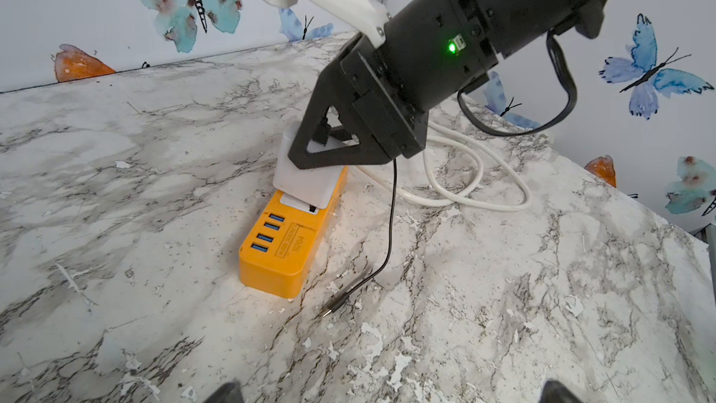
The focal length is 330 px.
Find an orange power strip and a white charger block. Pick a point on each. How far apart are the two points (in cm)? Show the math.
Orange power strip: at (286, 233), depth ≈ 25.4 cm
White charger block: at (309, 185), depth ≈ 25.7 cm
Difference in the image plane ≈ 3.9 cm
Depth difference = 25.7 - 25.4 = 0.3 cm
Distance = √(difference in the image plane² + depth difference²) = √(3.9² + 0.3²) = 3.9 cm
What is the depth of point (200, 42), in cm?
47.5
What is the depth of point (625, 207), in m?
0.506
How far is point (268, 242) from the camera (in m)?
0.247
